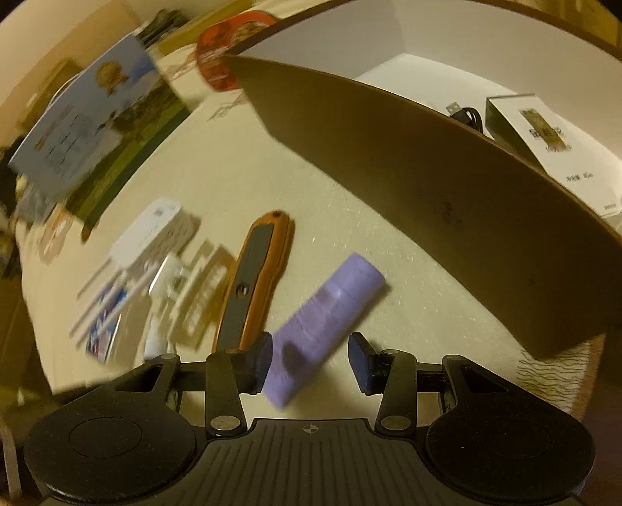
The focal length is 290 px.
How far does the camera sit from point (306, 273)?
Answer: Approx. 22.2 centimeters.
So how far away from us is point (331, 335) in this picture?
Answer: Approx. 18.1 centimeters.
Please compute the straight-line distance between point (319, 312) and point (331, 335).
Answer: Approx. 1.6 centimeters.
what is distance of point (361, 108) to the camera
Answer: Approx. 12.5 centimeters.
camera to point (350, 137) distance pls
Answer: Approx. 16.2 centimeters.
Give me the range from the camera to point (348, 285).
Answer: Approx. 17.9 centimeters.
Distance of point (454, 311) relative to point (306, 273)?
Answer: Approx. 11.2 centimeters.
Please tell me the depth of point (319, 312) as seen from the camera.
Answer: Approx. 18.2 centimeters.
